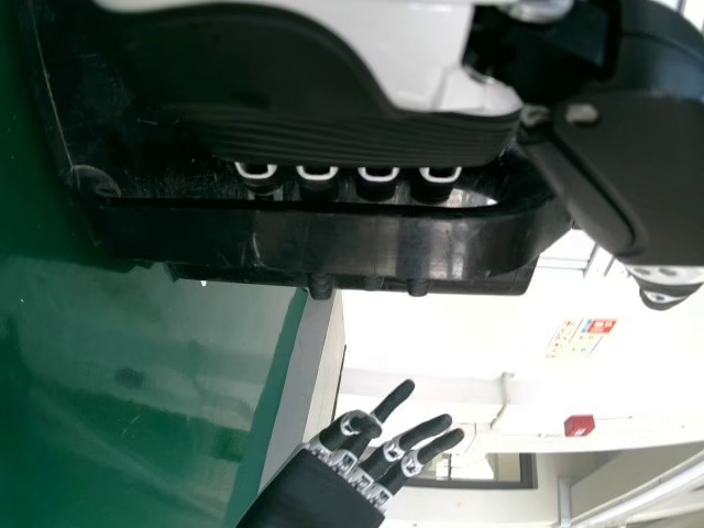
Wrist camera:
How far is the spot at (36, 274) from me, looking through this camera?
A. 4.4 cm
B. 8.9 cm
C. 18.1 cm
C. 18.1 cm
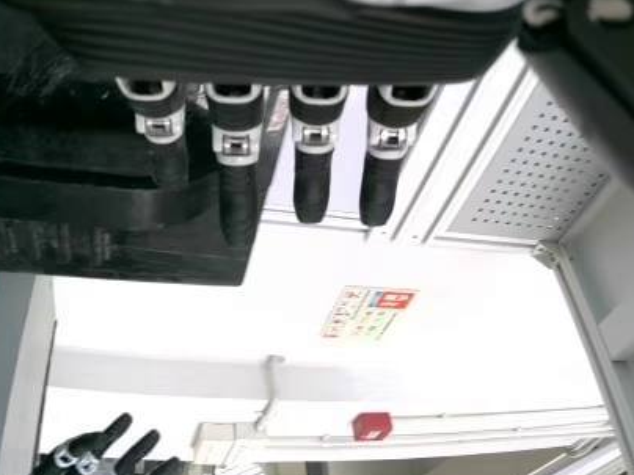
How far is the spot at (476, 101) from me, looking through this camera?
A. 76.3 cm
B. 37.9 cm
A. 76.3 cm
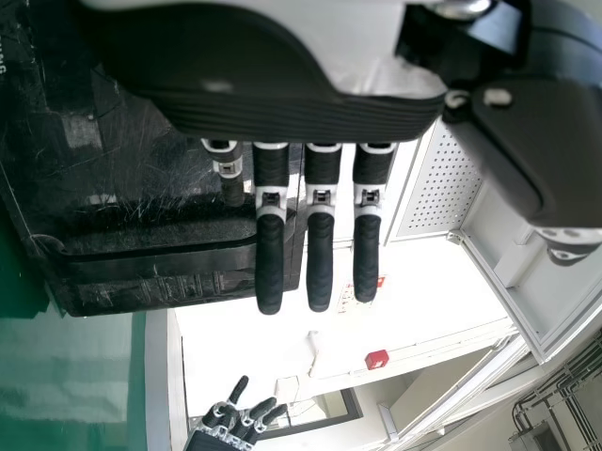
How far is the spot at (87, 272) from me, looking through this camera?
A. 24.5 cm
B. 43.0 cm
A. 24.5 cm
